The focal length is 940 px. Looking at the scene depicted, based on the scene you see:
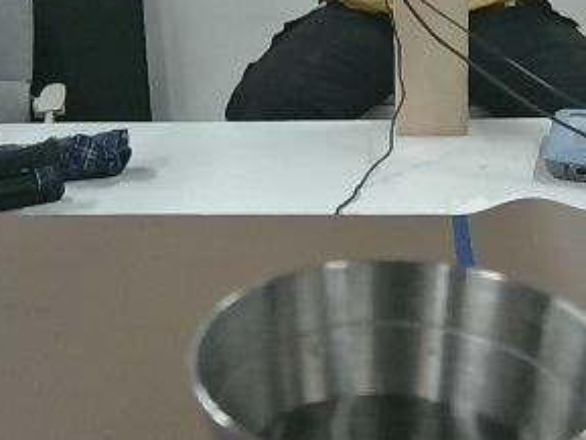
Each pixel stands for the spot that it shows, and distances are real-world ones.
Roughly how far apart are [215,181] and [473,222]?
506 mm

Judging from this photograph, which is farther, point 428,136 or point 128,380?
point 428,136

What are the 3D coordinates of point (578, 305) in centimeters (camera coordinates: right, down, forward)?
(14.9, 4.4, 49.5)

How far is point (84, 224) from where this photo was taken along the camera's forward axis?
2.142 ft

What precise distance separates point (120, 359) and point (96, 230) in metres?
0.192

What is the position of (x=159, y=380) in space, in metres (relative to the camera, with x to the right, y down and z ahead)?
(-0.062, 0.074, 0.444)

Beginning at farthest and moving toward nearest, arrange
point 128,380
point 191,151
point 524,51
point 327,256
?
point 524,51
point 191,151
point 327,256
point 128,380

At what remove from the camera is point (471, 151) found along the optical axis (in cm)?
115.0

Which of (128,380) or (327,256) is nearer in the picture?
(128,380)

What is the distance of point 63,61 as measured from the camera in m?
2.395

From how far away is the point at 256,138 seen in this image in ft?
4.092

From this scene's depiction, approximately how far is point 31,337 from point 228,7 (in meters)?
2.068

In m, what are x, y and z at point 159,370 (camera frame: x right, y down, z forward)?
(-0.063, 0.070, 0.453)

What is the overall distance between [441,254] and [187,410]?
0.214 metres

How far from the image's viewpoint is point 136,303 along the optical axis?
20.69 inches

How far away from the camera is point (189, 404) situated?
422 mm

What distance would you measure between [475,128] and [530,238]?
2.251ft

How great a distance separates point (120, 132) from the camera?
111.2 centimetres

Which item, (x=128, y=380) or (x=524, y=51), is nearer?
(x=128, y=380)

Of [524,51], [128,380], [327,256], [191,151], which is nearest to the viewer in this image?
[128,380]

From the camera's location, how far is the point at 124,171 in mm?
1130

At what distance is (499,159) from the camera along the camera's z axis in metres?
1.116

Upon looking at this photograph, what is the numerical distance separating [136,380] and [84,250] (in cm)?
17.6
